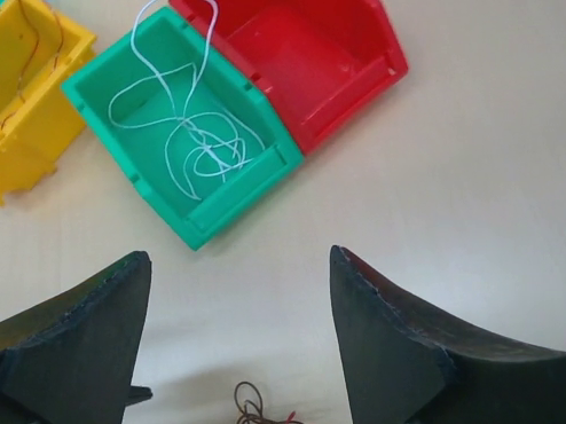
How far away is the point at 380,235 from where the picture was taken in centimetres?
37.9

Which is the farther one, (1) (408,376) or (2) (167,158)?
(2) (167,158)

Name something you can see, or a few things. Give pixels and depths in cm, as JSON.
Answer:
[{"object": "green bin", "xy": [230, 205], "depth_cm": 36.4}]

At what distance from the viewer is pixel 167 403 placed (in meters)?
0.36

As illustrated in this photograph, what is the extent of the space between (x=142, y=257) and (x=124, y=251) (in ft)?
0.94

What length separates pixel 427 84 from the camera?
0.42 meters

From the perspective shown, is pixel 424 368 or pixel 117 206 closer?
pixel 424 368

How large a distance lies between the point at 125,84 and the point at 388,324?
39.1 centimetres

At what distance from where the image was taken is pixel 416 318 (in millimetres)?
90

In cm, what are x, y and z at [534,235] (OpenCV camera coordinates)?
(19.5, 1.8, 36.3)

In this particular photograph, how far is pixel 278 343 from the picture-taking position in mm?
362

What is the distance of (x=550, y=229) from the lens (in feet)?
1.19

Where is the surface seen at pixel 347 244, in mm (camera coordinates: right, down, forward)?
(53, 27, 381)

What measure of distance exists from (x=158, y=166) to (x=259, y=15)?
191mm

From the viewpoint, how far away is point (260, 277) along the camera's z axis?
0.38m

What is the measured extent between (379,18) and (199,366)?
315 mm

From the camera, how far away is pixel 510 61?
414 millimetres

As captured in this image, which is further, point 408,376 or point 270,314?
point 270,314
